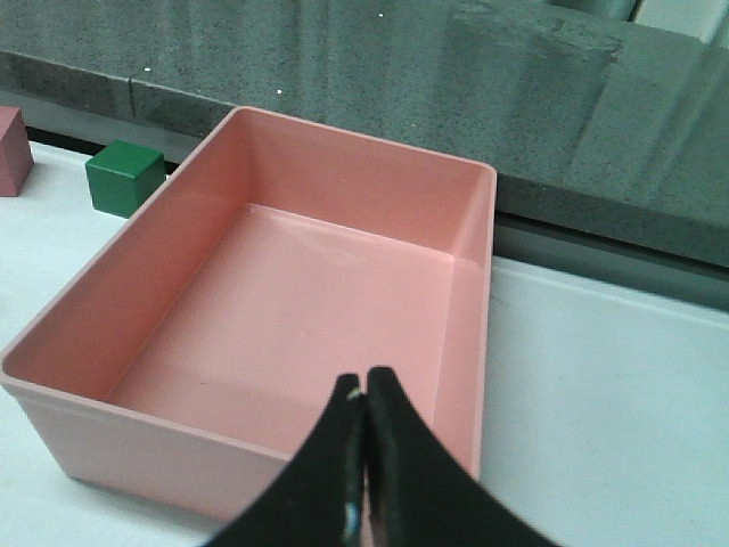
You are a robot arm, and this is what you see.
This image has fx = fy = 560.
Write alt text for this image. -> A robot gripper in front of an empty pink bin on a white surface, with two small blocks nearby.
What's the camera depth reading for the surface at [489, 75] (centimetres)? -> 68.9 cm
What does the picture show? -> An empty pink bin sits on a white surface, with a green block and a dull pink block behind it to the left, a dark grey stone-like ledge at the back, and dark gripper fingers at the bottom.
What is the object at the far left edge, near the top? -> A dull pink block
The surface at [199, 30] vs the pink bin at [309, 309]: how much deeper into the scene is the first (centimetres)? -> 17.5 cm
